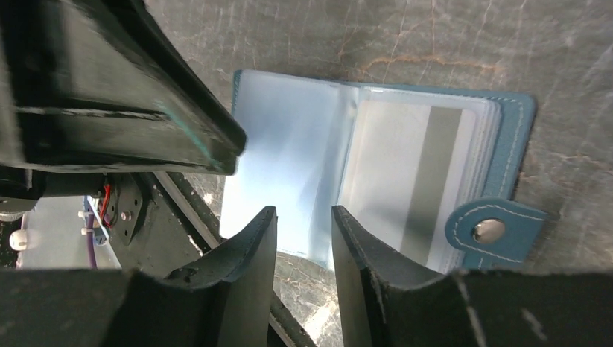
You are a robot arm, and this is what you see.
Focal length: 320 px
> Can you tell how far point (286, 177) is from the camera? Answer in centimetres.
18.1 cm
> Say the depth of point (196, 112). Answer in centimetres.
13.1 cm
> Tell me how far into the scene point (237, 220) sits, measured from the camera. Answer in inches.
7.5 in
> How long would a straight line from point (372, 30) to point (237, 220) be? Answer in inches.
5.1 in
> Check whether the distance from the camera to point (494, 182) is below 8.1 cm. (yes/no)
no
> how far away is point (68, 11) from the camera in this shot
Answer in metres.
0.111 m
